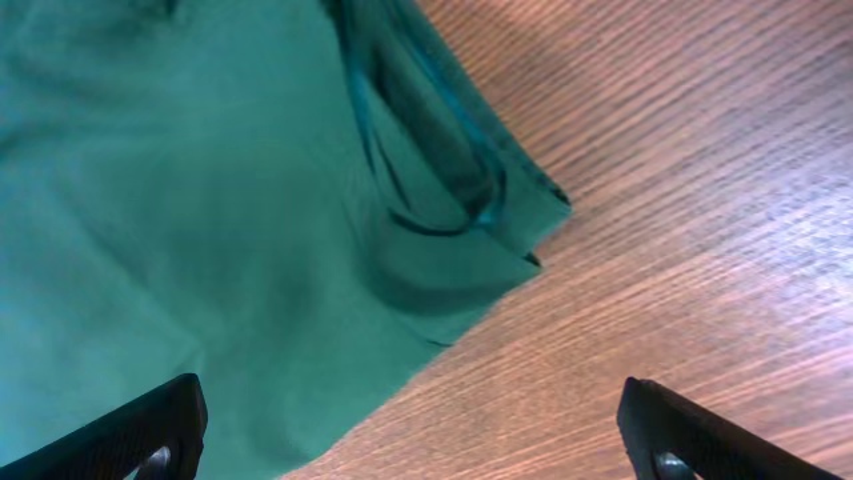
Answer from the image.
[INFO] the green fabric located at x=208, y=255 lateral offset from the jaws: left: 8.3 centimeters
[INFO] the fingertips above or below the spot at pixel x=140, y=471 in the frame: above
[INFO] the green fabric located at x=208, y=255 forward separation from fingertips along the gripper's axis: 7.7 centimeters
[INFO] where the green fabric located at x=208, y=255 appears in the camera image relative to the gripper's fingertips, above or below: above
